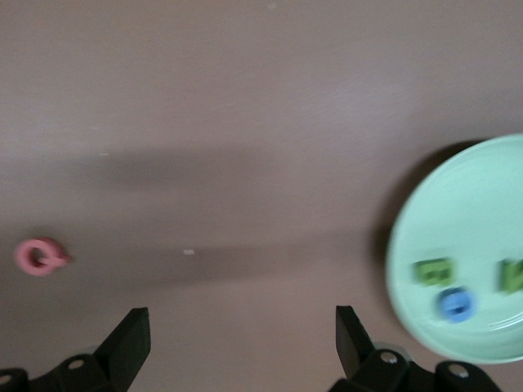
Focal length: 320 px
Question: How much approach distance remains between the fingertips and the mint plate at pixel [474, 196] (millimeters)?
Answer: 111 millimeters.

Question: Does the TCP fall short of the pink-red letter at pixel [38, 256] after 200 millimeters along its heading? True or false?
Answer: False.

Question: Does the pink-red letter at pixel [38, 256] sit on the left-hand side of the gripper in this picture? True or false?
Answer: True.

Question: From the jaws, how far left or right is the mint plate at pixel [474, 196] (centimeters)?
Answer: 19.3 centimeters right.

